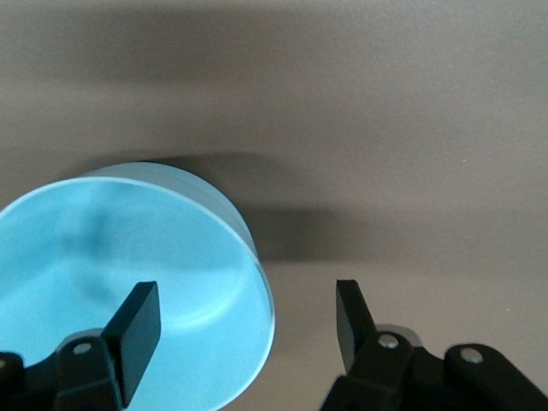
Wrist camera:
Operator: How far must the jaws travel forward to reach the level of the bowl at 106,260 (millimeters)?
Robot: 49 mm.
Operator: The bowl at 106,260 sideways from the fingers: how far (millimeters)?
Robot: 73 mm to the left.
